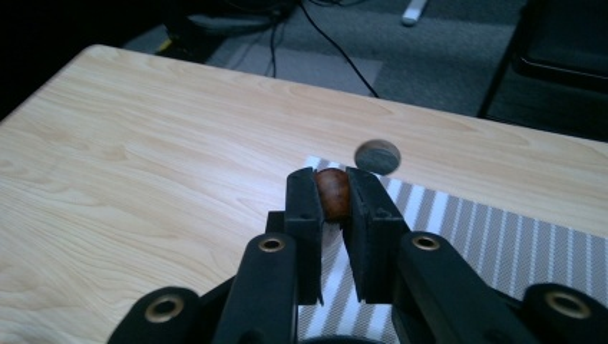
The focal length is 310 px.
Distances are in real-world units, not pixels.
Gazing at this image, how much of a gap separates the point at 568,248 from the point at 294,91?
0.329 meters

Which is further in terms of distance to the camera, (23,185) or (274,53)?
(274,53)

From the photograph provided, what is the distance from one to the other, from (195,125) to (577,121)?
129.4 cm

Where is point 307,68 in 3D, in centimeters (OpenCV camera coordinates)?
(2.1, -47.0, 139.4)

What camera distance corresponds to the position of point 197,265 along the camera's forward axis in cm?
30.2

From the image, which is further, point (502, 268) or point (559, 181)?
point (559, 181)

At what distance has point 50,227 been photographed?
352 millimetres

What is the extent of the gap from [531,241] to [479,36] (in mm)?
1379

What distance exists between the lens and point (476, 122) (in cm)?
34.4

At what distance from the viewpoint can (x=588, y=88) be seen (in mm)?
684

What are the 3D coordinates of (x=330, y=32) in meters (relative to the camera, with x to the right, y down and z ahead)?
(0.135, -0.685, 1.510)

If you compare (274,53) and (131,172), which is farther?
(274,53)

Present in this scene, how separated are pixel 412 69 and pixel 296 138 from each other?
1.105 m

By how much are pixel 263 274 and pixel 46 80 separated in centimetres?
155.6

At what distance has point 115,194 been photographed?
1.196 ft

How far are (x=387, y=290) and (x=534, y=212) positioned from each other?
277 mm

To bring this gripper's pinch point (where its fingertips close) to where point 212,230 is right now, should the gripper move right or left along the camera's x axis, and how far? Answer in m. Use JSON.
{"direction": "left", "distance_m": 0.102}

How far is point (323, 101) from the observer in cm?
39.5

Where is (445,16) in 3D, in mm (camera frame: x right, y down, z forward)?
(668, -734, 1448)

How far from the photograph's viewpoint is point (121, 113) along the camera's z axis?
0.440 metres

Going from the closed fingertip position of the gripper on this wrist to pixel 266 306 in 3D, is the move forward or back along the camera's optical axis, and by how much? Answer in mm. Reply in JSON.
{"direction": "back", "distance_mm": 60}

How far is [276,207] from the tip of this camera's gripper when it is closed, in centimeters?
21.7

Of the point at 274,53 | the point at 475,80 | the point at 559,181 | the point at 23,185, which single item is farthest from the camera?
the point at 274,53

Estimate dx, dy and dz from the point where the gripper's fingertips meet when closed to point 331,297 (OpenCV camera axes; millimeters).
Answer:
(16, 99, 156)

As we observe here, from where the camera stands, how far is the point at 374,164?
1.117 ft

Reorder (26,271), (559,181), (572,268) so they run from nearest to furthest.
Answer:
(572,268)
(559,181)
(26,271)

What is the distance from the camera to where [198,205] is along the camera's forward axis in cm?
33.9
